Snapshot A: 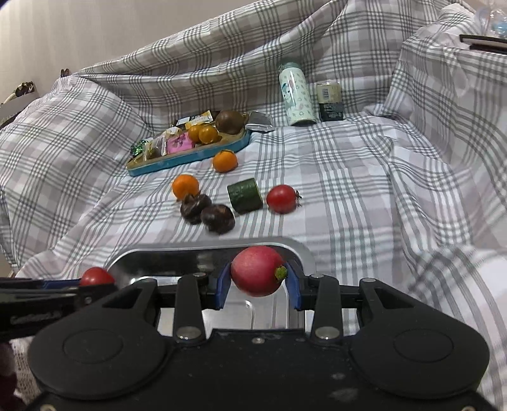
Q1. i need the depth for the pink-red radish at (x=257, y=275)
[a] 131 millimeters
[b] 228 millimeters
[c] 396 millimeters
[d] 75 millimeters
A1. a

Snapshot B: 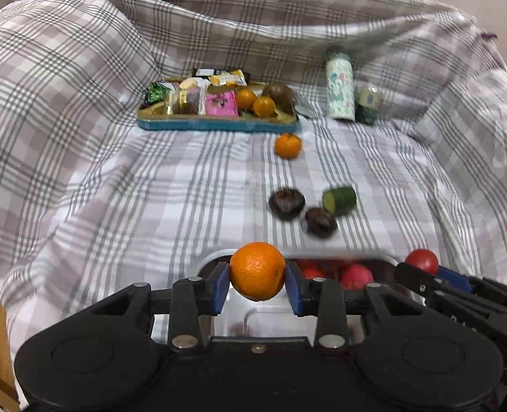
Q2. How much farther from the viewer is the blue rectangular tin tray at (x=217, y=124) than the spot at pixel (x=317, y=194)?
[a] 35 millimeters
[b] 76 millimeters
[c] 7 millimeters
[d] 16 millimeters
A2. b

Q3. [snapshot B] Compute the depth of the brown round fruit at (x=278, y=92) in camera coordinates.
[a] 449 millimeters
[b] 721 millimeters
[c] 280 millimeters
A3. a

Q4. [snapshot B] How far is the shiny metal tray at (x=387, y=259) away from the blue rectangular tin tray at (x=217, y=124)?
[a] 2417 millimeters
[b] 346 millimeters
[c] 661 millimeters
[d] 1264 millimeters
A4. b

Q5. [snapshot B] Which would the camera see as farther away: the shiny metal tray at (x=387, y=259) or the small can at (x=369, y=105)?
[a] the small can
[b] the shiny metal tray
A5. a

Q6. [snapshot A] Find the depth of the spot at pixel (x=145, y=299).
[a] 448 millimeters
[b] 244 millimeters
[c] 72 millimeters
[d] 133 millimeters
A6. c

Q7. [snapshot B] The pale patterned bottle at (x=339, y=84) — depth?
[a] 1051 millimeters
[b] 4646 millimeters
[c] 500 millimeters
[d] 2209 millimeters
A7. c

